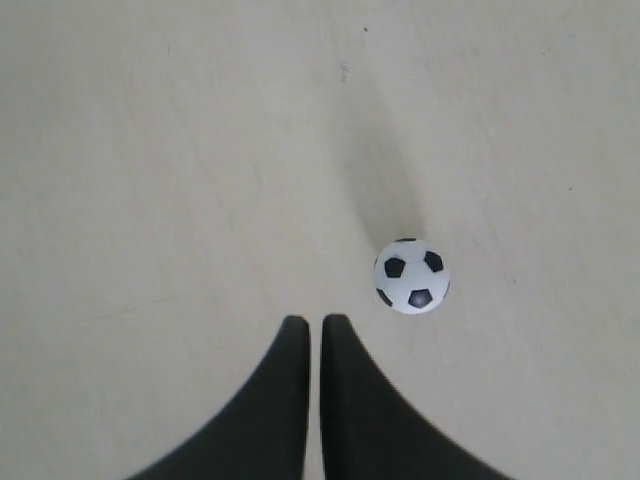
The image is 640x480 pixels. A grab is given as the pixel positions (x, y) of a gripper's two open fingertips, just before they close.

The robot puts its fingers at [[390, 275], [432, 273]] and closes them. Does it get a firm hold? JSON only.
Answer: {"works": false, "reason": "too_narrow"}

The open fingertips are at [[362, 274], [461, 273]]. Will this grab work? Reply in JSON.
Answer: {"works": true}

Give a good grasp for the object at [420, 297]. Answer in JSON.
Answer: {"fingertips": [[353, 276], [471, 268]]}

